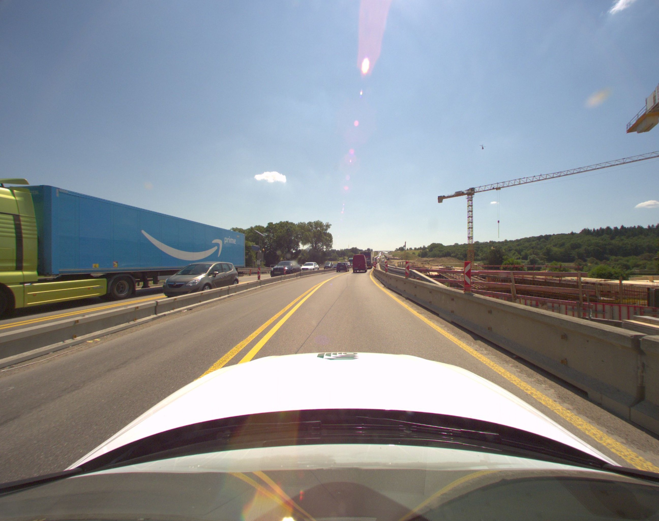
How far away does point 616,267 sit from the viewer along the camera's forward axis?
202ft

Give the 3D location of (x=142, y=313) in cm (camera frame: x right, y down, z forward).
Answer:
(-487, 137, 626)

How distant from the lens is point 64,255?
8.40 m

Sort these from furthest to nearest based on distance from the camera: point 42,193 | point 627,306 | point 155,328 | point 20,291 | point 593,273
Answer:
point 593,273
point 627,306
point 42,193
point 20,291
point 155,328

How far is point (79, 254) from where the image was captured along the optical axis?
8795 millimetres

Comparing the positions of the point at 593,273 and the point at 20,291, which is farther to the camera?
the point at 593,273

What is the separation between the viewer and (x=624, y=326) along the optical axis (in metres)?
6.67

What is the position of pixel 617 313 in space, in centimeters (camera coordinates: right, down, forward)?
(1852, 354, 1611)

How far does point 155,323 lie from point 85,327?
1.50 m

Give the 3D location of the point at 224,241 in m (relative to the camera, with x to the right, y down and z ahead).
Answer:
(-8.10, -1.28, 18.26)

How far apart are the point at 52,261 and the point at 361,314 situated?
33.0 feet

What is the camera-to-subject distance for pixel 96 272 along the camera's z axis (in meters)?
9.38

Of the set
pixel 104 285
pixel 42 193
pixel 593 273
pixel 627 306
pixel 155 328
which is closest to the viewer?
pixel 155 328

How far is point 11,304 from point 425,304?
39.7 feet

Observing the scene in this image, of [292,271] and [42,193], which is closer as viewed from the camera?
[42,193]

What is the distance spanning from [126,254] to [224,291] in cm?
455

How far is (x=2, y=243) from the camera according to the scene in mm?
6853

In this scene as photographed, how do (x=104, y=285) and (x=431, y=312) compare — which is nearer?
(x=431, y=312)

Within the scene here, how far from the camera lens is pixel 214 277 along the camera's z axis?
1142 cm

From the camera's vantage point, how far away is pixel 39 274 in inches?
301

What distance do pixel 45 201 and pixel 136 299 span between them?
4480mm

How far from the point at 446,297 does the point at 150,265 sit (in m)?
12.9

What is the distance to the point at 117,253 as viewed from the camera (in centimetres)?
1017
